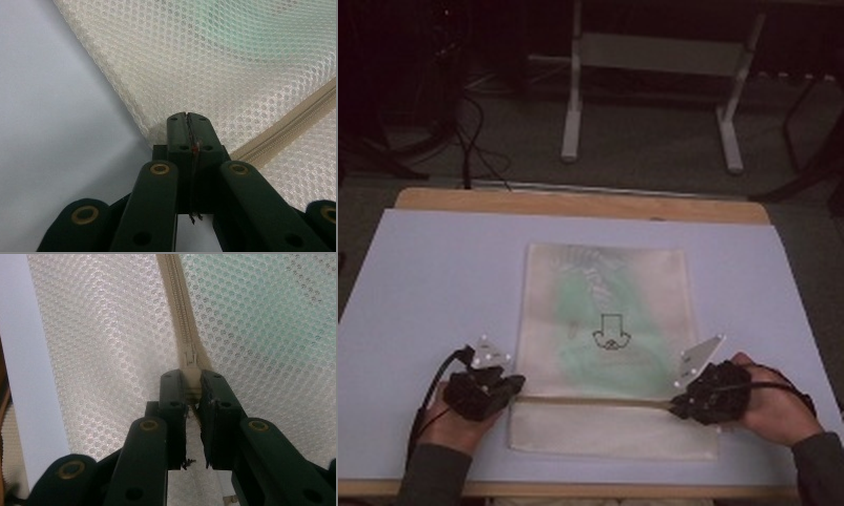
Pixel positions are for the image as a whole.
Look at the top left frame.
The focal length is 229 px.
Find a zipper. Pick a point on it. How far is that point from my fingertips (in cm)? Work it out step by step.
Where the fingertips would meet: pixel (185, 130), depth ≈ 11.2 cm
Zipper: pixel (305, 119), depth ≈ 11.5 cm
Forward = object depth - fingertip depth = 11.5 - 11.2 = 0.3 cm
Right of the fingertips ≈ 6.1 cm
Down from the fingertips ≈ -0.6 cm
Distance = sqrt(forward^2 + right^2 + down^2) = sqrt(0.3^2 + 6.1^2 + (-0.6)^2) = 6.1 cm
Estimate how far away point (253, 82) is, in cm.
11.9
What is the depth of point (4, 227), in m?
0.09
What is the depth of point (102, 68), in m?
0.12
